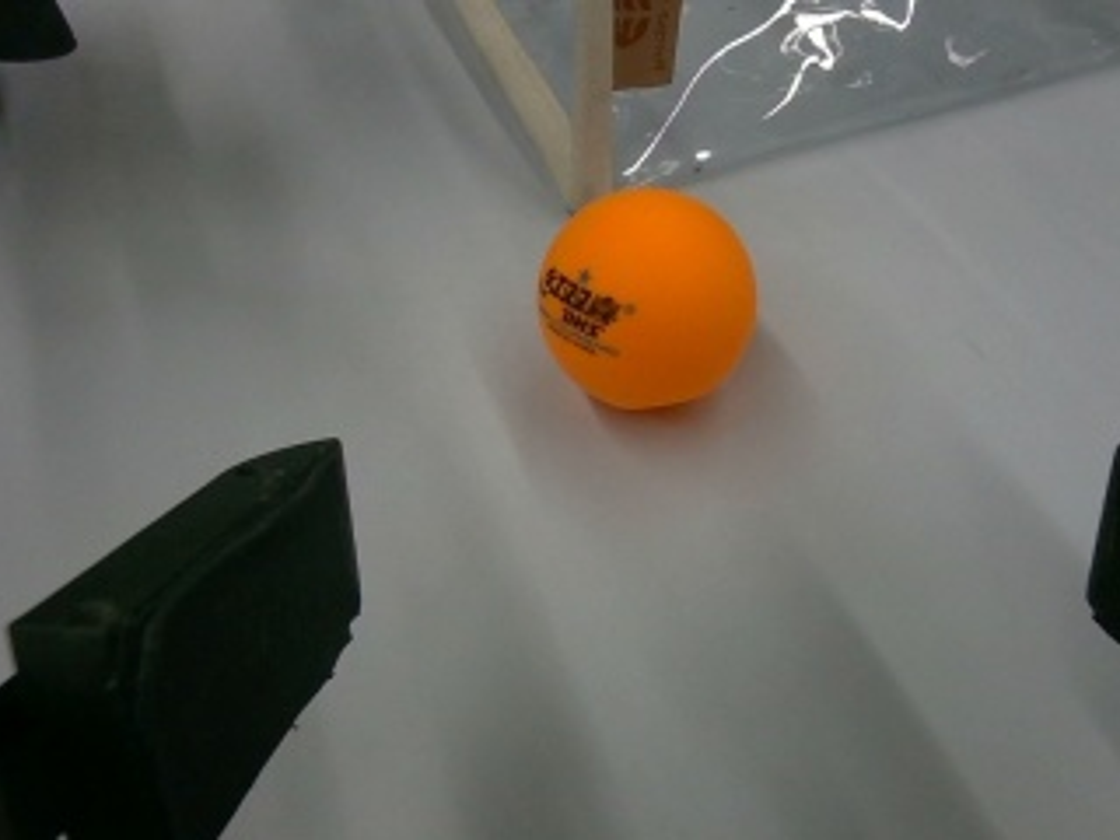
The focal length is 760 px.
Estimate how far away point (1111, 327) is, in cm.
16.5
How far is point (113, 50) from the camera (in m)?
0.222
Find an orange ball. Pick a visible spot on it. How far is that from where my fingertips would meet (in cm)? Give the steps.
Where the fingertips would meet: pixel (716, 477), depth: about 11.2 cm
Orange ball: pixel (645, 274), depth: about 12.2 cm
Ahead = object depth - fingertip depth = 12.2 - 11.2 = 1.0 cm
Right of the fingertips: about -1.0 cm
Down from the fingertips: about -3.2 cm
Distance = sqrt(ahead^2 + right^2 + down^2) = sqrt(1.0^2 + (-1.0)^2 + (-3.2)^2) = 3.5 cm
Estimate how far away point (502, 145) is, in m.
0.199
